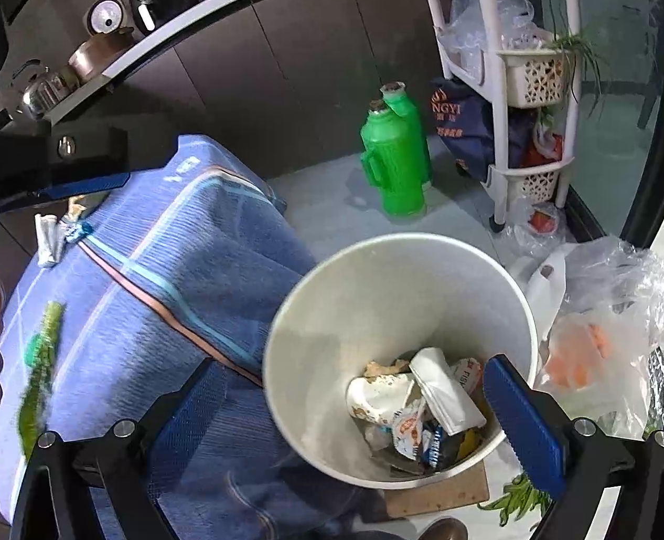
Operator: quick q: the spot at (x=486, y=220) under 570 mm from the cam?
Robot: No.
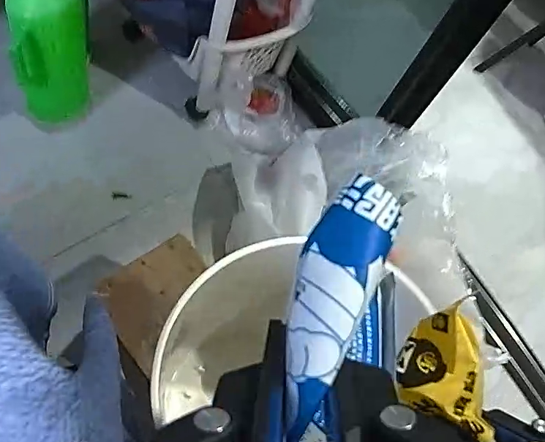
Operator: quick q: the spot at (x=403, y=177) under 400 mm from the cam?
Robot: No.
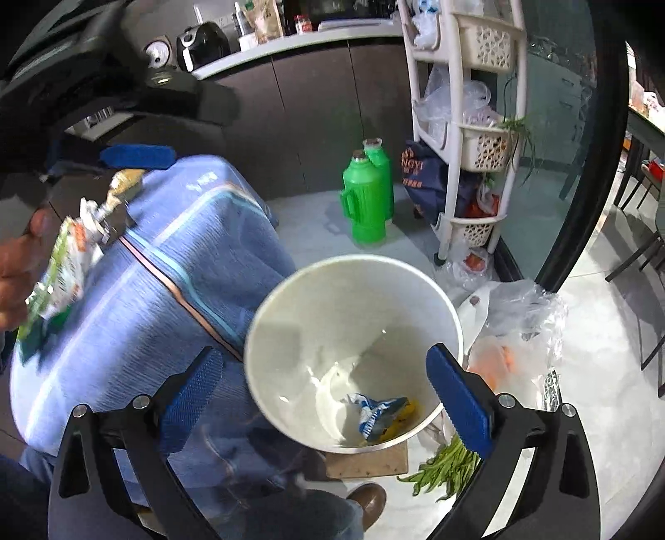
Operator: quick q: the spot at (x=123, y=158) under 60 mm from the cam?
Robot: No.
